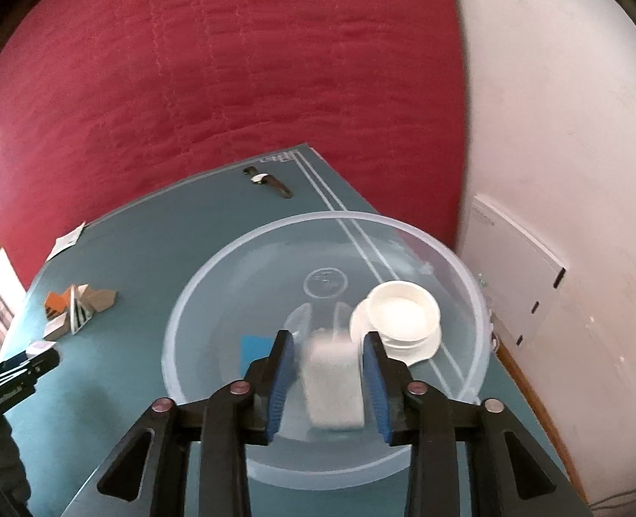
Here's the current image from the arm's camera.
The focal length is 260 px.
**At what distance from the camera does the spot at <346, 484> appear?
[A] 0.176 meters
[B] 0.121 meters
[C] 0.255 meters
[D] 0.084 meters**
[D]

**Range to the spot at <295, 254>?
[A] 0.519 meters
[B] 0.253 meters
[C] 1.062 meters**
[B]

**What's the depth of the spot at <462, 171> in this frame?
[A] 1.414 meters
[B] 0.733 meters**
[B]

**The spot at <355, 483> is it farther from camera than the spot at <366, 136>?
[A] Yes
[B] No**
[B]

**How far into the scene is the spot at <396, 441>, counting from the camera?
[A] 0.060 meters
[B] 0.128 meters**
[A]

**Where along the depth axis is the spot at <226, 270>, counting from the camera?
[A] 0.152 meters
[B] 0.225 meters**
[B]

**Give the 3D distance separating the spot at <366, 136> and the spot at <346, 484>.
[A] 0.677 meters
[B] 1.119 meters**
[A]

